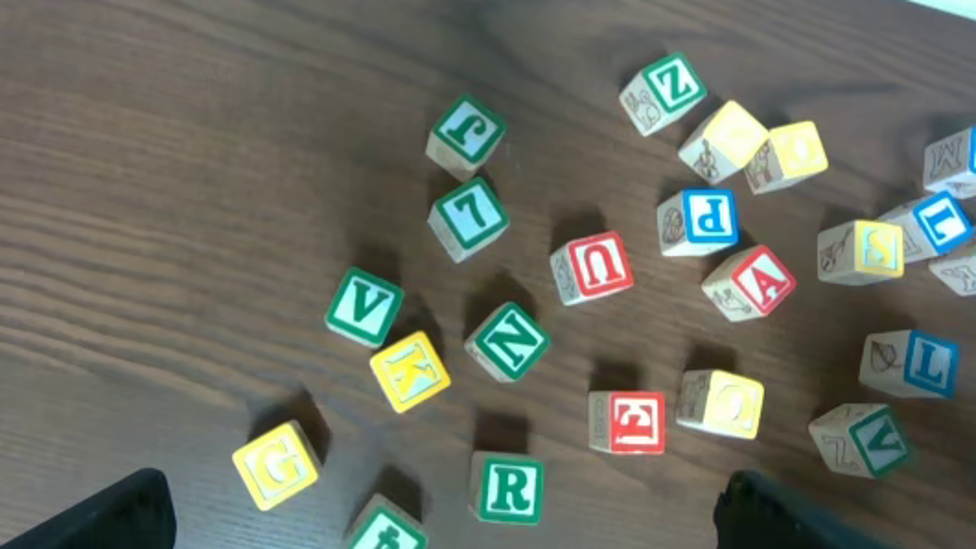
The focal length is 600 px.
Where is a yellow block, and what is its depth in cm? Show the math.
Position in the image: (406, 365)
Endpoints: (381, 387), (436, 357)
Span in the image = √((436 - 381)² + (387 - 357)²) = 63 px
Real span ≈ 3.0 cm
Distance = focal length · real span / span in the image = 600 · 3.0 / 63 = 28.6 cm
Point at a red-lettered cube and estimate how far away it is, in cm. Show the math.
Position in the image: (590, 262)
Endpoints: (556, 277), (627, 258)
Span in the image = √((627 - 556)² + (277 - 258)²) = 73 px
Real span ≈ 3.8 cm
Distance = focal length · real span / span in the image = 600 · 3.8 / 73 = 31.2 cm
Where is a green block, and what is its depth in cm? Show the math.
Position in the image: (369, 299)
Endpoints: (335, 294), (393, 322)
Span in the image = √((393 - 335)² + (322 - 294)²) = 64 px
Real span ≈ 3.1 cm
Distance = focal length · real span / span in the image = 600 · 3.1 / 64 = 29.1 cm
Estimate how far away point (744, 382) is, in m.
0.309
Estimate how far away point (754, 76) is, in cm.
37.6
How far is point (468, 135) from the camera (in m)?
0.312
